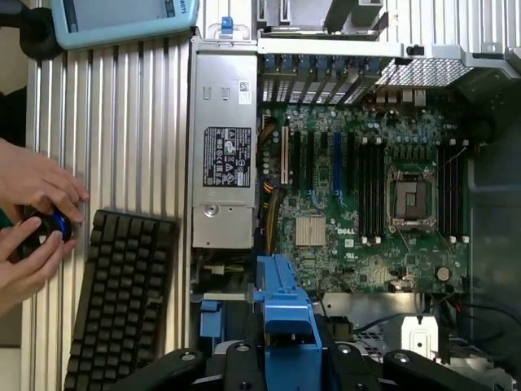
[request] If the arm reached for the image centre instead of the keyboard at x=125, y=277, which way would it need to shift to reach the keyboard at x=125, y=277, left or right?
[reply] left
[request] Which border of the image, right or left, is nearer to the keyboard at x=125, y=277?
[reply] left
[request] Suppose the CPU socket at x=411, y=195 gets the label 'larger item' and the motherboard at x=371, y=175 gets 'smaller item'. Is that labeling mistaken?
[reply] yes
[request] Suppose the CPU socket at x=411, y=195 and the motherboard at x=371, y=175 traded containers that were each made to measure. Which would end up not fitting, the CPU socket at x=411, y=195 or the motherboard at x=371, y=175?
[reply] the motherboard
